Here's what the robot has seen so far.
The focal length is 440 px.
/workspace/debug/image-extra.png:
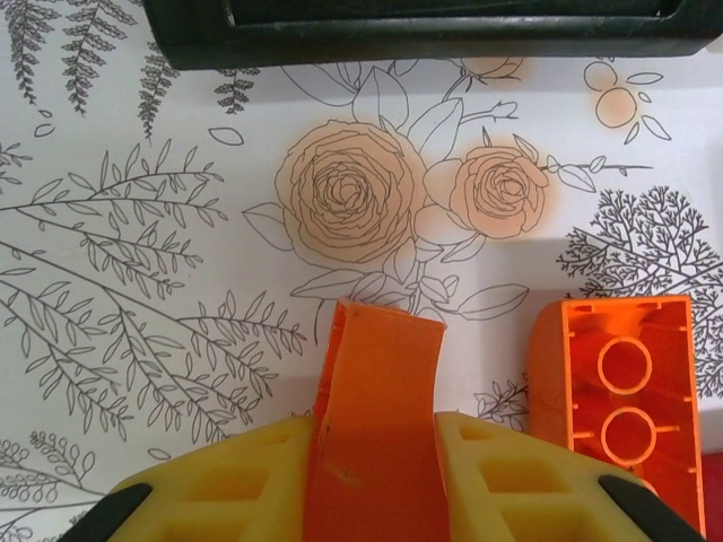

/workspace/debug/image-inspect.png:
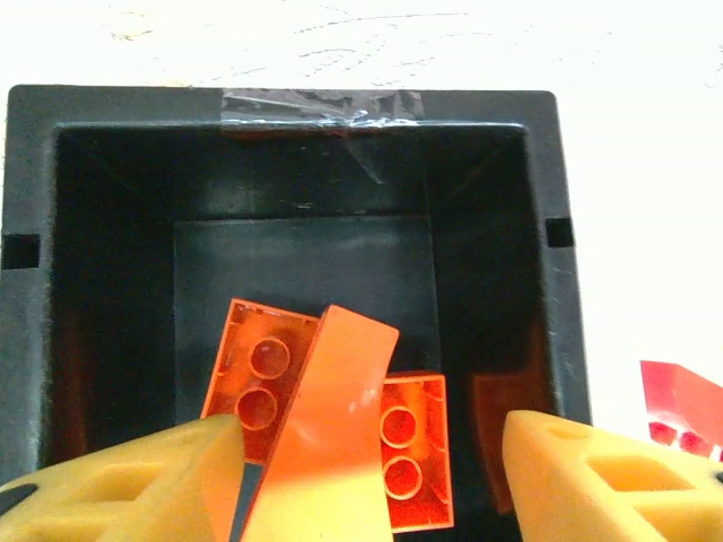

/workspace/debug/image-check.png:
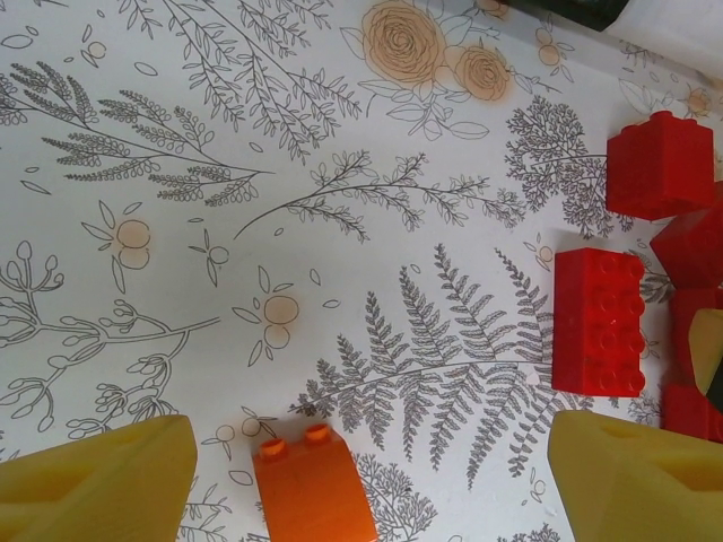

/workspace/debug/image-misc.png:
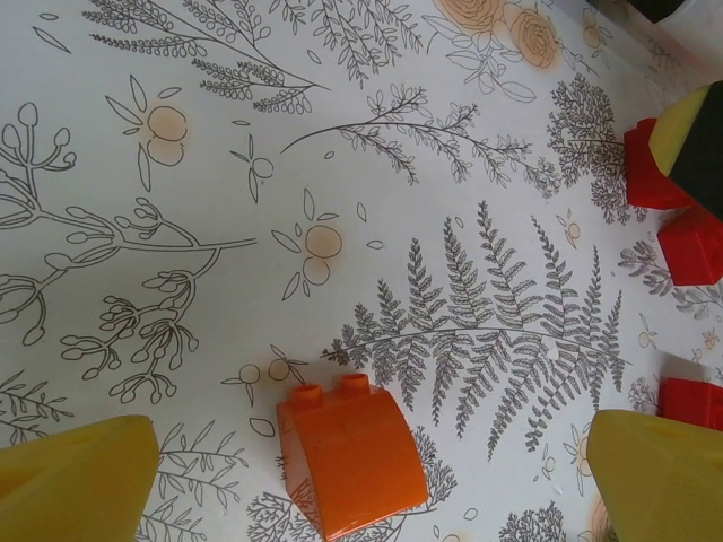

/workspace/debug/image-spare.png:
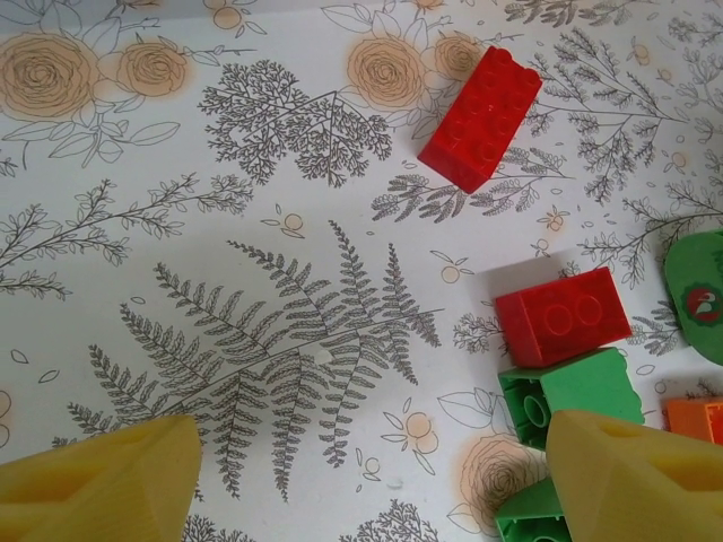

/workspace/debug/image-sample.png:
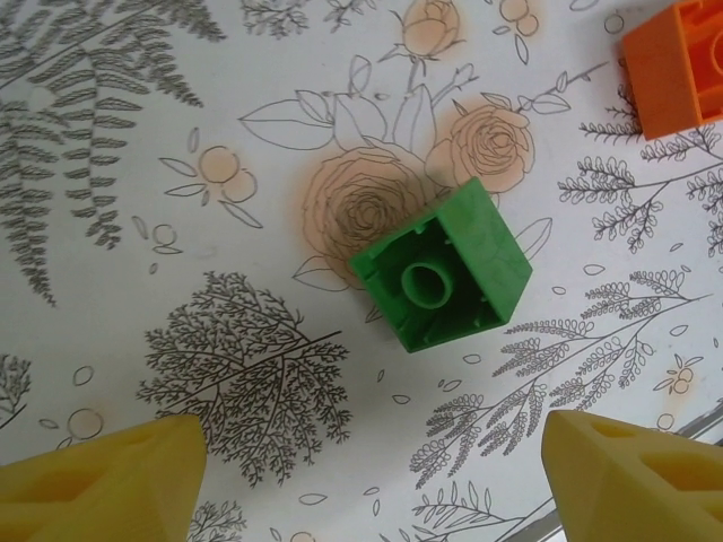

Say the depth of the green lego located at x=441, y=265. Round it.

Around 11 centimetres

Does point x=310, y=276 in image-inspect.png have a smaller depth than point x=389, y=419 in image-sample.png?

No

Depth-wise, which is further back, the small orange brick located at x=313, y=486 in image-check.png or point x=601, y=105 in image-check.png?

Point x=601, y=105 in image-check.png

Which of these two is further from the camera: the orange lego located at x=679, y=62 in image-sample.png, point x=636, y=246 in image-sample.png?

Point x=636, y=246 in image-sample.png

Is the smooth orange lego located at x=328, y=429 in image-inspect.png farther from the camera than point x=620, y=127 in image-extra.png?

No

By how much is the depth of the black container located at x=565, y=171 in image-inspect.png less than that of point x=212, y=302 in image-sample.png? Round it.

2 centimetres

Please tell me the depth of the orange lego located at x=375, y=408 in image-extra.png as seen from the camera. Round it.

Around 9 centimetres

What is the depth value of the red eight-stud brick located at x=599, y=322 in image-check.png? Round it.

Around 19 centimetres

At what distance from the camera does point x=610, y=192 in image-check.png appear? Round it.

Around 22 centimetres

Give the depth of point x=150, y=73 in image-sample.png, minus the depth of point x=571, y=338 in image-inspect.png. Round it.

2 centimetres

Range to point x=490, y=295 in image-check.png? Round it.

Around 20 centimetres

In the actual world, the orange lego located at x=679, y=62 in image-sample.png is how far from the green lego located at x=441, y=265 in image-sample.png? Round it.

Around 8 centimetres

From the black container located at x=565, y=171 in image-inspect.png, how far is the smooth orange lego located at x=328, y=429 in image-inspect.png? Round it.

Around 8 centimetres

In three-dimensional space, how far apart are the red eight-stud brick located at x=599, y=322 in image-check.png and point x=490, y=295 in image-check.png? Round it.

Around 5 centimetres

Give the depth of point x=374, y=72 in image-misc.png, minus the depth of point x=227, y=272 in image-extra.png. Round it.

4 centimetres

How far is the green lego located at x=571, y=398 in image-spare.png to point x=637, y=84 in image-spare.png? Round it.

Around 20 centimetres

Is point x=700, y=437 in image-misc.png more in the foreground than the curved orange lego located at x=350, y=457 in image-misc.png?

Yes

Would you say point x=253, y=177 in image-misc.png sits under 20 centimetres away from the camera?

Yes

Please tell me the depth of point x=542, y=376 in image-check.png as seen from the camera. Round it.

Around 20 centimetres

